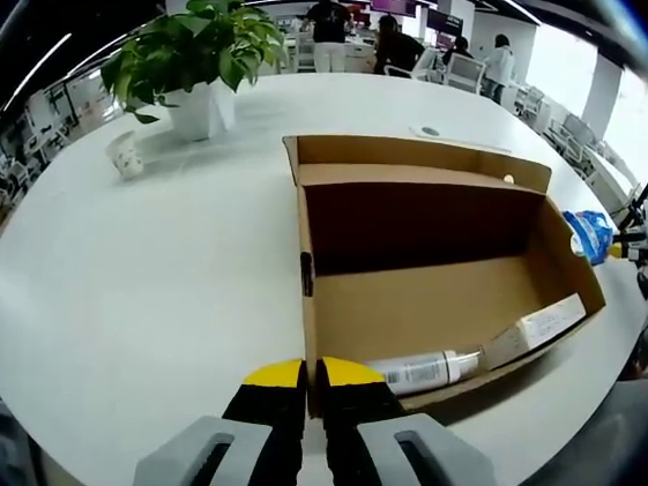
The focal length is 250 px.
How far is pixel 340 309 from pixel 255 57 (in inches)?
17.15

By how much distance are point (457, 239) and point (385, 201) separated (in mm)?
110

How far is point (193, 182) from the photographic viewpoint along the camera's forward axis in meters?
0.334

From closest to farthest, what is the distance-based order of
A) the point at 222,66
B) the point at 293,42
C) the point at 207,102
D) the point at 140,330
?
1. the point at 140,330
2. the point at 222,66
3. the point at 207,102
4. the point at 293,42

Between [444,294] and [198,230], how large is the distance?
28.5 cm

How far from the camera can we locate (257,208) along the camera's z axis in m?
0.293

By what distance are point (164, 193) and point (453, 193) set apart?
1.276 feet

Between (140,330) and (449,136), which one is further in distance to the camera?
(449,136)

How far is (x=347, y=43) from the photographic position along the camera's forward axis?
6.946ft

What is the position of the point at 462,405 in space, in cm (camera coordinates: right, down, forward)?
(12.2, 13.8, 14.9)

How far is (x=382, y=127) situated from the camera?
451mm

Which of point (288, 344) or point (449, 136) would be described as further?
point (449, 136)

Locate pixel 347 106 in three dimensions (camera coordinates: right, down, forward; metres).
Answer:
(0.059, -0.333, 0.528)

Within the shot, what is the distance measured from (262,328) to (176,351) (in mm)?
88

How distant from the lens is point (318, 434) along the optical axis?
0.143 m

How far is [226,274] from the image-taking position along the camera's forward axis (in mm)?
232

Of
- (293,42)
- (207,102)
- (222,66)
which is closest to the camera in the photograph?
(222,66)

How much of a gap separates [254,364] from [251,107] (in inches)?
23.17

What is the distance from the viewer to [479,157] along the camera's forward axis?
316 millimetres

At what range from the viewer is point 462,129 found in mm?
491

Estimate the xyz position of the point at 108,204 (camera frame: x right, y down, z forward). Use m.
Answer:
(-0.399, -0.076, 0.316)

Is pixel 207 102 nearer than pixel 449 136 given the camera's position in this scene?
Yes

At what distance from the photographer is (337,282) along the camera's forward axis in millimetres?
223
